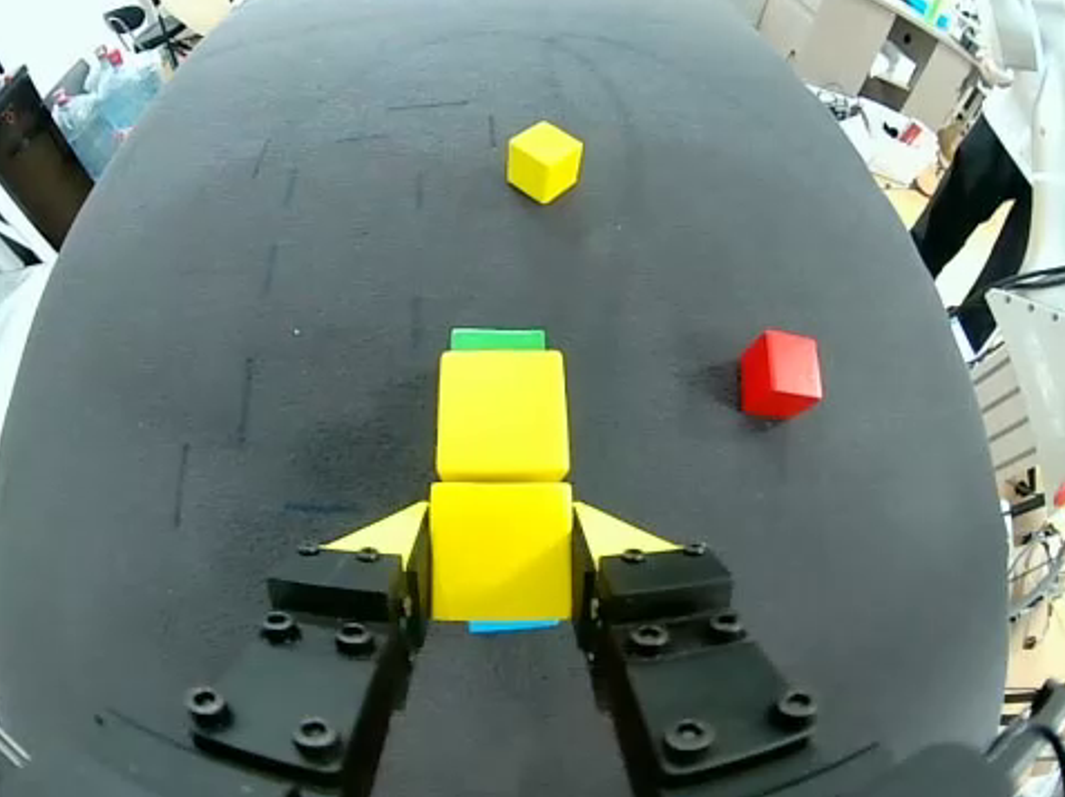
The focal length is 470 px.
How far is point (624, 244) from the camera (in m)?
0.25
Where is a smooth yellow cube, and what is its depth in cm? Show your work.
Position in the image: (501, 398)
Opposite edges: (502, 351), (502, 481)
Span in the image = 481 - 351 = 130 px
Real span ≈ 3.0 cm
Distance = focal length · real span / span in the image = 470 · 3.0 / 130 = 10.8 cm
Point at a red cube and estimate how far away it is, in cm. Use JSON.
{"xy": [782, 360], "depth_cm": 18.4}
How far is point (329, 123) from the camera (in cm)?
30.4
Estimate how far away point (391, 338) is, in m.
0.22
